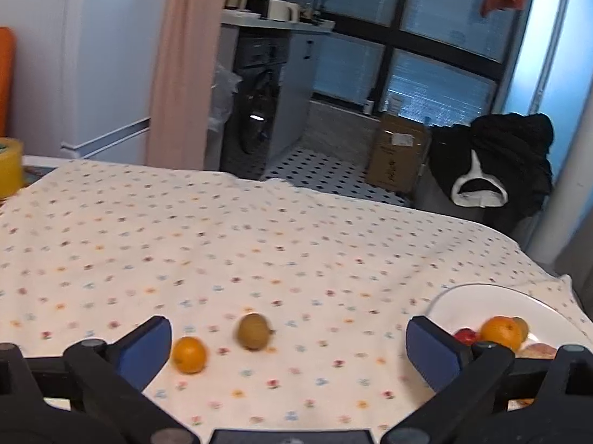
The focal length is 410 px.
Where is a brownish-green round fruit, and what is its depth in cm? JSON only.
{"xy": [254, 332], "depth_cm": 29.0}
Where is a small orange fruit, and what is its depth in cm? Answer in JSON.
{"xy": [187, 354], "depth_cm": 25.7}
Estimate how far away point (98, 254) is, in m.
0.349
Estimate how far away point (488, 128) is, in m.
1.176
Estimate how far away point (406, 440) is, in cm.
5.9
